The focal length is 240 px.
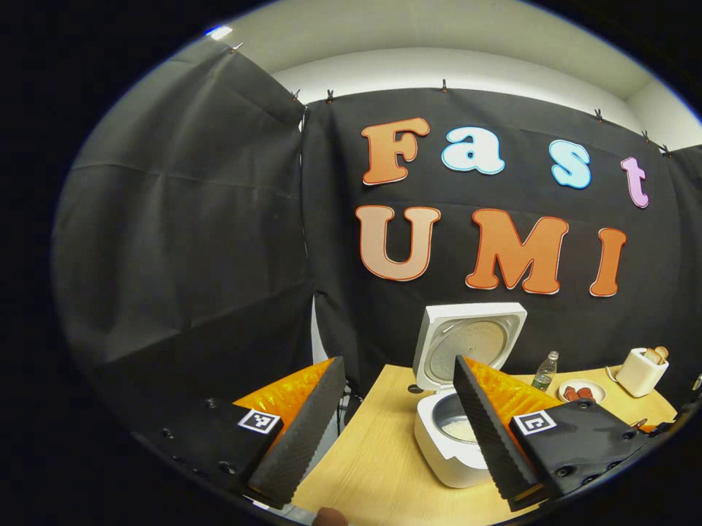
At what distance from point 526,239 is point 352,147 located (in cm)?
79.8

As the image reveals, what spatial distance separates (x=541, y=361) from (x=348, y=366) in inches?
34.53

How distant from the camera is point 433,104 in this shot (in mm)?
719

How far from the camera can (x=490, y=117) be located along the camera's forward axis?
2.051ft

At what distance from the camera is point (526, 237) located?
61.7 cm

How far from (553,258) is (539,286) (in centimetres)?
12.6

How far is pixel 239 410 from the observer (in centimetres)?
7.4

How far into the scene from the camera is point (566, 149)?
1.625ft

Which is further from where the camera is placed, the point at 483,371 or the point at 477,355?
the point at 477,355

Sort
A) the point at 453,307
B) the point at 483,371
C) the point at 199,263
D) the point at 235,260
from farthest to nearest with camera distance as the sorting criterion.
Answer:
1. the point at 235,260
2. the point at 199,263
3. the point at 453,307
4. the point at 483,371

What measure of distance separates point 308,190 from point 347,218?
0.237m

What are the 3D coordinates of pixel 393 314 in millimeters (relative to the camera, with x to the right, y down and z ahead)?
(159, 228, 876)

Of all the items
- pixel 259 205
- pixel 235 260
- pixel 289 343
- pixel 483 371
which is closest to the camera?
pixel 483 371

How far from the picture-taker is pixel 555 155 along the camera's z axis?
1.725ft

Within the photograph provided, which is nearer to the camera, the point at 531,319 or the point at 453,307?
the point at 453,307

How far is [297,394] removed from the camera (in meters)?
0.102

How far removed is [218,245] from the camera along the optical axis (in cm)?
55.9

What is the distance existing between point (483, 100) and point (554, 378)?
4.321 feet

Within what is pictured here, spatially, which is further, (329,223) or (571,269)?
(329,223)

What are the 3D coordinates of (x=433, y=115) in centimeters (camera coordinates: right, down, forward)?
(29.6, -68.4, 72.6)

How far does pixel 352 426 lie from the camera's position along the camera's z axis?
496 millimetres

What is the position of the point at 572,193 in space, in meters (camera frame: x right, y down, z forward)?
(0.768, -0.294, 0.515)

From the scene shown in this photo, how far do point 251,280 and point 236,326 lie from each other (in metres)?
0.167
